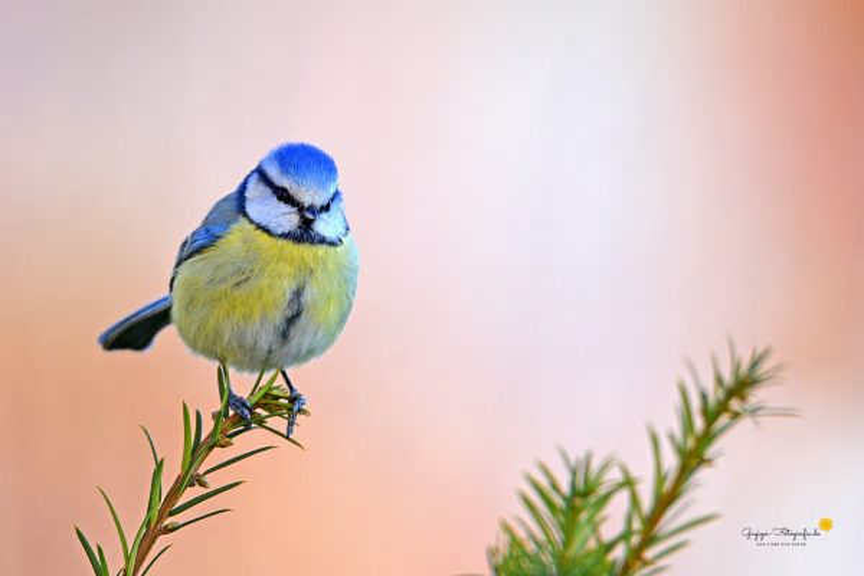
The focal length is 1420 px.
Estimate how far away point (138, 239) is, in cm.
53.9
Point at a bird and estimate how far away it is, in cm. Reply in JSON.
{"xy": [259, 275], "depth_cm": 41.6}
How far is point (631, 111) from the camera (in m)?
0.596
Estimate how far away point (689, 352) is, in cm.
53.0
